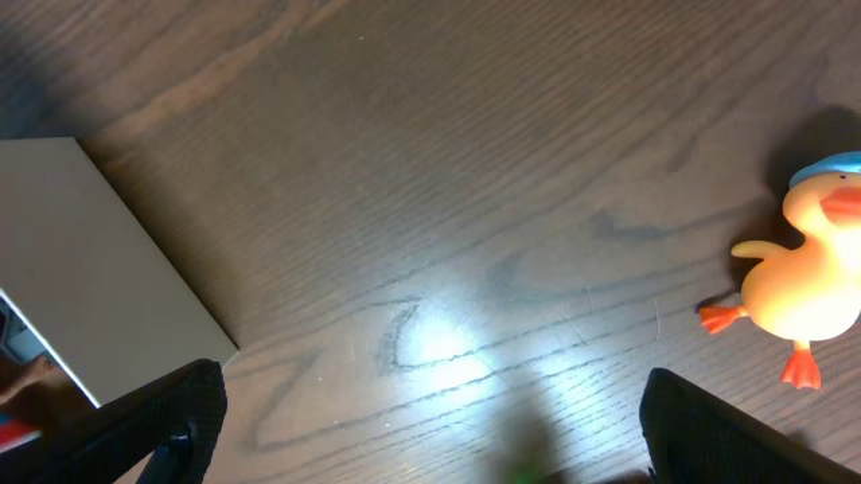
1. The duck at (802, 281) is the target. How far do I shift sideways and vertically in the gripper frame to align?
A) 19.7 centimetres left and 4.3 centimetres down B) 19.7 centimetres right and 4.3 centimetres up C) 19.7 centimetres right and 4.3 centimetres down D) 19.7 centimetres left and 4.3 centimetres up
C) 19.7 centimetres right and 4.3 centimetres down
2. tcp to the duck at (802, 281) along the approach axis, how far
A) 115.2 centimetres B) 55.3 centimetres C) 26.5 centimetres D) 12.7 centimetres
D) 12.7 centimetres
